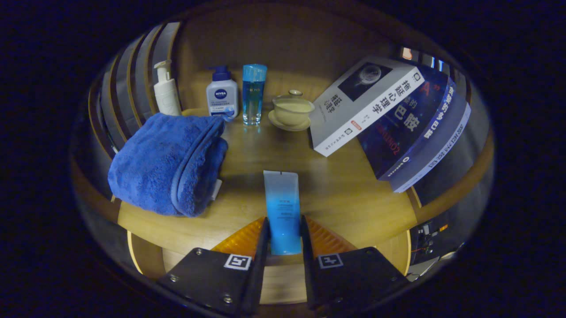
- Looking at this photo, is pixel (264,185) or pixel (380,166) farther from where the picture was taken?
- Pixel (380,166)
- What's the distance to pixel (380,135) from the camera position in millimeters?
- ~230 mm
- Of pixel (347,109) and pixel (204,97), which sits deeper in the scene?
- Pixel (204,97)
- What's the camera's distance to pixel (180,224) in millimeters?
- ~131 mm
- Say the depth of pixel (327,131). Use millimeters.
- ~220 mm
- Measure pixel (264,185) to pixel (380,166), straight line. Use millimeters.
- ~208 mm
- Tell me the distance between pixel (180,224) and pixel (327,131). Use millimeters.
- ~264 mm
